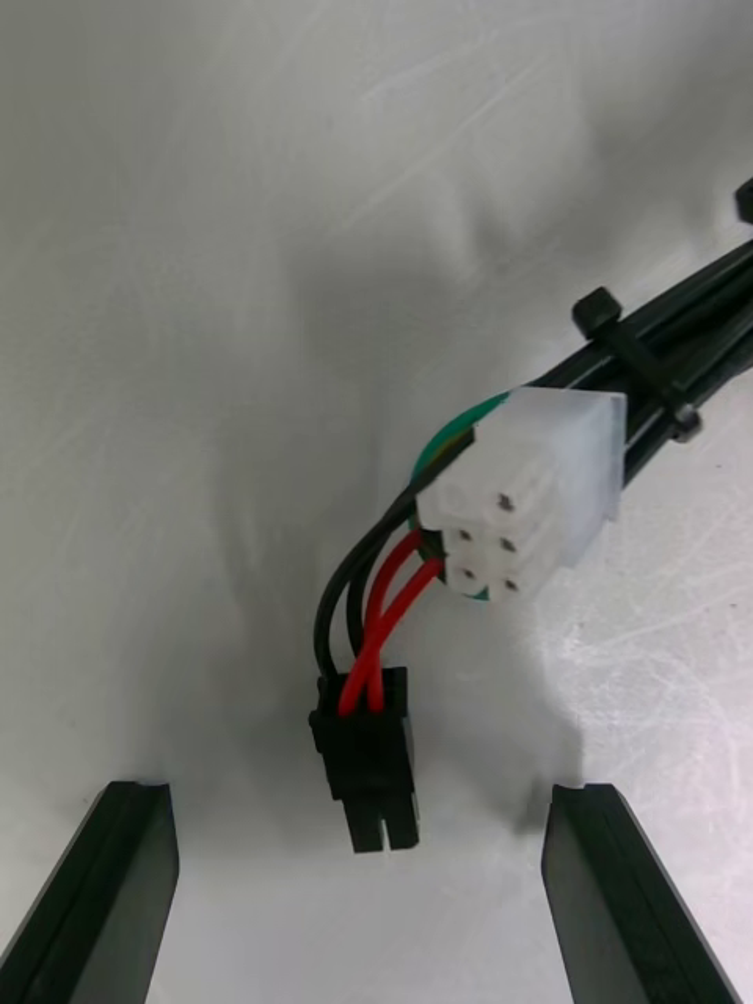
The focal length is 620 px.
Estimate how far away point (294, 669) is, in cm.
9.7
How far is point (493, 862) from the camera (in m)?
0.109
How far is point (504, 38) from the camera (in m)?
0.078
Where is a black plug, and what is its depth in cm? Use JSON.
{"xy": [372, 764], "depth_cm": 9.1}
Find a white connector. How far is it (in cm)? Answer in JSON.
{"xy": [532, 487], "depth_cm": 5.2}
